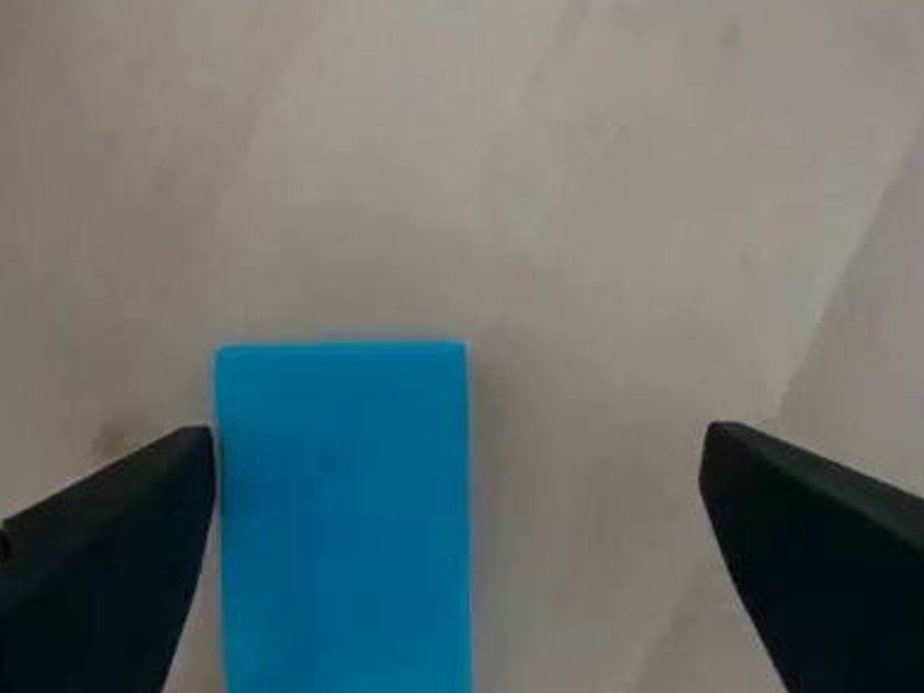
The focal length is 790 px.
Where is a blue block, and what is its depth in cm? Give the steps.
Position in the image: (344, 412)
Edges: (221, 557), (467, 555)
Apparent span = sqrt((467 - 221)**2 + (557 - 555)**2) = 246 px
Physical span ~ 3.3 cm
Distance = focal length * physical span / apparent span = 790 * 3.3 / 246 = 10.6 cm
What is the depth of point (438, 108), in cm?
12.3
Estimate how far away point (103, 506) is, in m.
0.079
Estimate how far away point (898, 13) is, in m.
0.126
